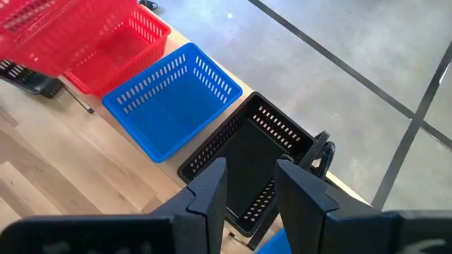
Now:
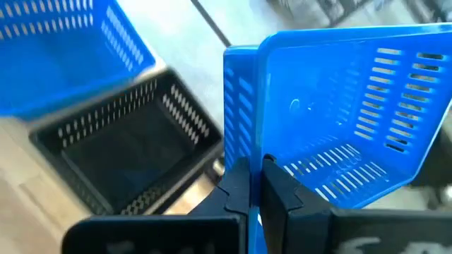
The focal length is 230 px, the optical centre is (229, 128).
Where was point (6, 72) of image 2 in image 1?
[148, 127]
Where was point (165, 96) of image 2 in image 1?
[255, 116]
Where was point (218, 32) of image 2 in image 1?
[280, 21]
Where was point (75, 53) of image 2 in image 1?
[182, 99]
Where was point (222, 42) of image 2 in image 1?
[286, 30]
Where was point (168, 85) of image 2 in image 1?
[256, 108]
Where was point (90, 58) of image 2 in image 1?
[192, 100]
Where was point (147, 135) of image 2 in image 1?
[248, 150]
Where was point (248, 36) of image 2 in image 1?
[313, 13]
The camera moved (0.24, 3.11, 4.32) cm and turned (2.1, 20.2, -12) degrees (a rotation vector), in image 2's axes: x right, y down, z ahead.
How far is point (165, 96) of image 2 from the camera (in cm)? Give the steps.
Same point in image 1: (255, 116)
Lens distortion: small
Without the rotation = (255, 116) rotated by (-2.1, -20.2, 12) degrees = (174, 121)
Shift in y = 121 - 96 = 25 px
Pixels from centre = 121 - 128 = -7 px
Depth = (focal length × move down - pixels from centre × move ahead) / shift = (230 × 3.11 - (-7) × 4.32) / 25 = (715.3 - (-30.24)) / 25 = 745.54 / 25 = 29.8 cm
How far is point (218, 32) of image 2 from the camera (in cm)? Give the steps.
Same point in image 1: (280, 21)
Lens distortion: small
Without the rotation = (280, 21) rotated by (-2.1, -20.2, 12) degrees = (218, 38)
Shift in y = 38 - 32 = 6 px, too small to triangulate
Depth by eye ≈ 191.5 cm
